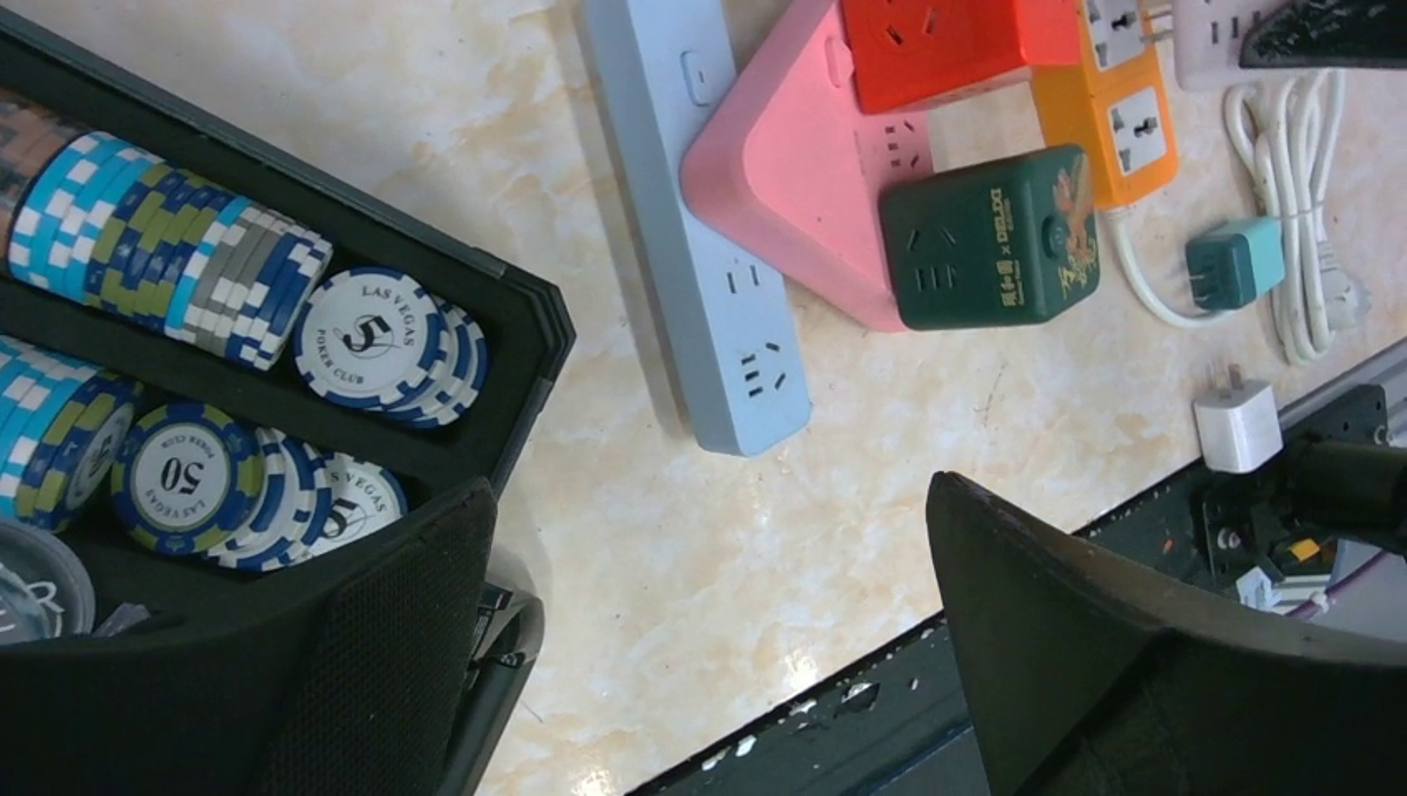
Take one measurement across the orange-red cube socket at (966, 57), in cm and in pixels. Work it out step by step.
Real size: about 7.8 cm
Edge pixels: (853, 57), (1079, 57)
Size in pixels = 1079 - 853 = 226 px
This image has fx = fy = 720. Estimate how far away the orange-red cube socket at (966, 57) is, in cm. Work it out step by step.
Depth = focal length * real size / size in pixels = 720 * 7.8 / 226 = 24.8 cm
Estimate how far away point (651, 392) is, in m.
0.289
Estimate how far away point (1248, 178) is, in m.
0.427
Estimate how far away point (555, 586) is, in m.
0.282
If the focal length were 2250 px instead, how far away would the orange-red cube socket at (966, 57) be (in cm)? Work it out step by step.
Depth = focal length * real size / size in pixels = 2250 * 7.8 / 226 = 77.7 cm
